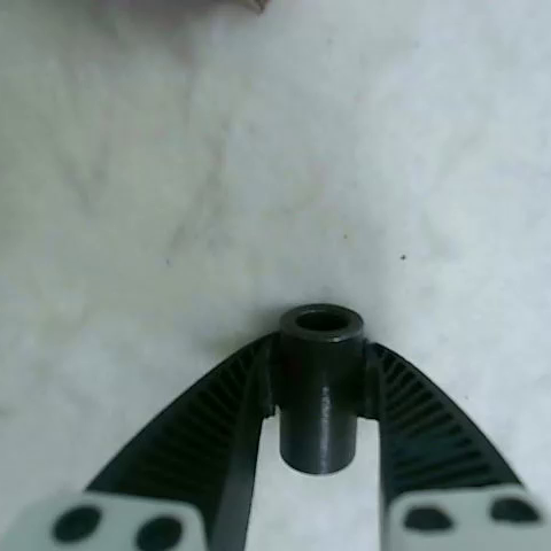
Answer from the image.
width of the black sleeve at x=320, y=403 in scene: 1.9 centimeters
